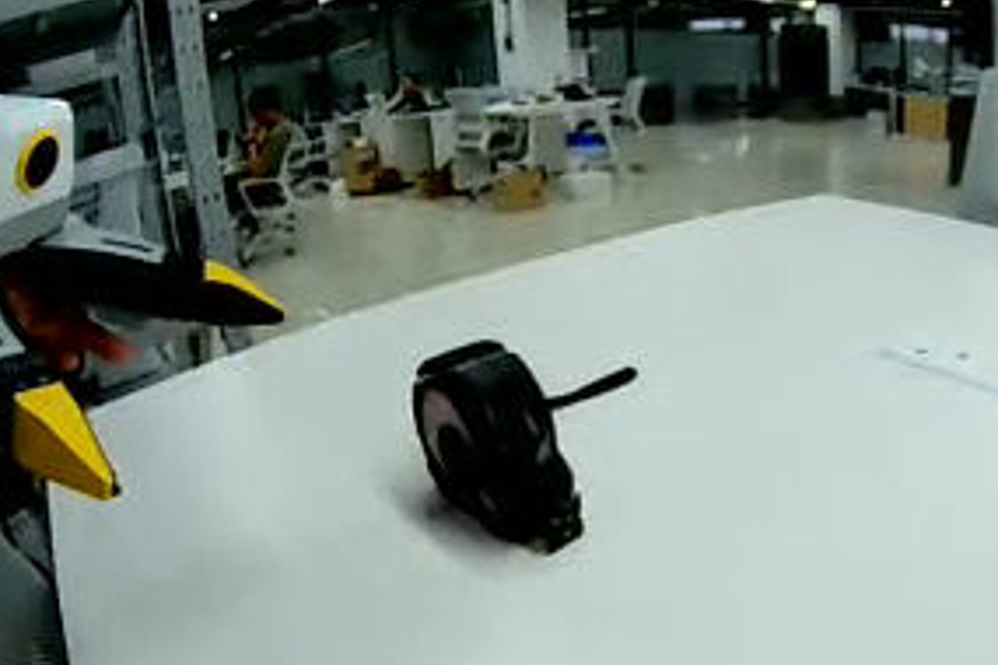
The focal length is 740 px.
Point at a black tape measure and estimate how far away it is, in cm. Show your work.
Location: (499, 463)
Edge pixels: (487, 529), (527, 369)
Span in the image = sqrt((527 - 487)**2 + (529 - 369)**2) = 165 px
Real span ~ 8.3 cm
Distance from the camera = focal length * real span / span in the image = 740 * 8.3 / 165 = 37.2 cm
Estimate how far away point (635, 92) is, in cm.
498.7
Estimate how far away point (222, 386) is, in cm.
58.3
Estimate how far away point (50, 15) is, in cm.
81.2
